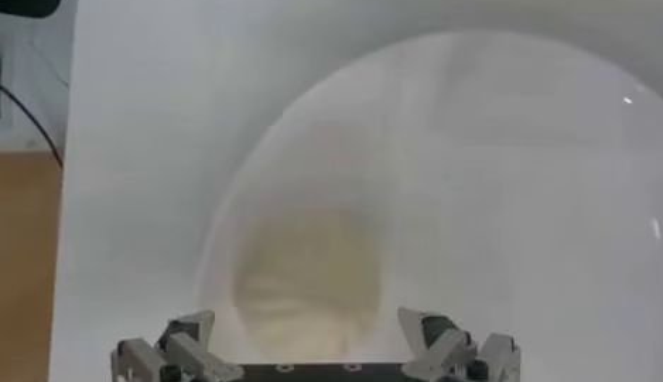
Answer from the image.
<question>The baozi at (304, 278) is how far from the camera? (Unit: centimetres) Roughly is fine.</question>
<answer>roughly 26 centimetres</answer>
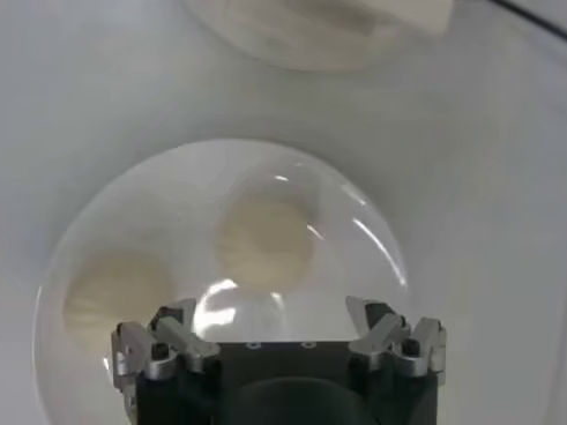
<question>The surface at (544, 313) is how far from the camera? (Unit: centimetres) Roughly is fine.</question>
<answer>roughly 43 centimetres</answer>
